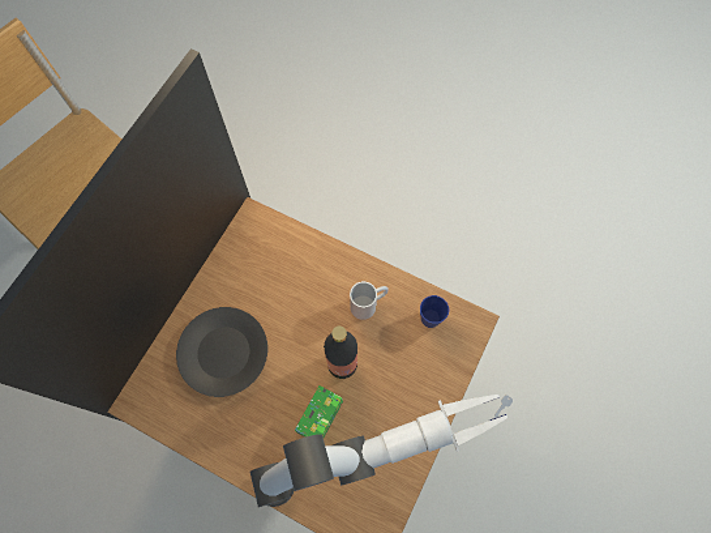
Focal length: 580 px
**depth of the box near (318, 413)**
1.34 meters

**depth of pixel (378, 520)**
1.32 meters

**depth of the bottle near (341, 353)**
1.25 meters

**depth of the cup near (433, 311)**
1.51 meters

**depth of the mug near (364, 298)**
1.52 meters

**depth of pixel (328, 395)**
1.35 meters

